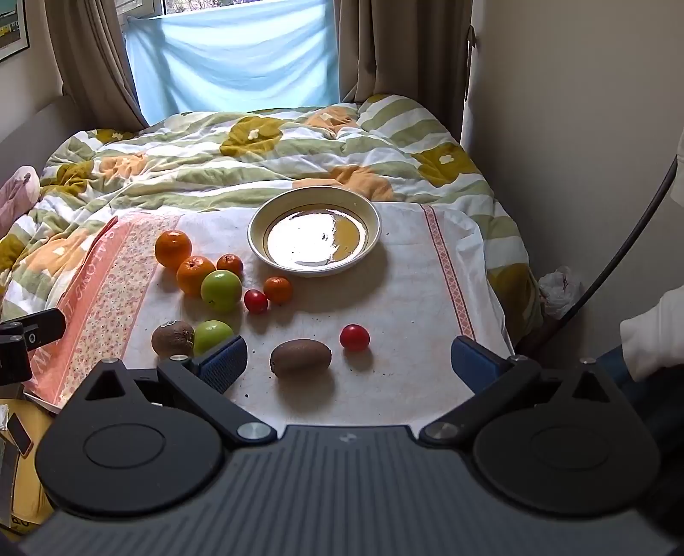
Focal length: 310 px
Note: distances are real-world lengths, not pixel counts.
Distance from the spot at pixel [202, 6] to the spot at pixel [264, 400]?
Answer: 69.2 inches
Checking: how far is the spot at pixel [264, 400] from my camera right now?
Answer: 12.6 inches
Which is nearer to us in this shot, the spot at pixel [194, 229] or the spot at pixel [467, 392]?
Answer: the spot at pixel [467, 392]
Next: the spot at pixel [433, 390] or the spot at pixel [202, 6], which is closer to the camera?
Answer: the spot at pixel [433, 390]
Guess how far the spot at pixel [583, 211] is from the lens.
Answer: 27.3 inches
Tell me the distance from the viewpoint to the spot at pixel [335, 215].
Answer: 20.9 inches
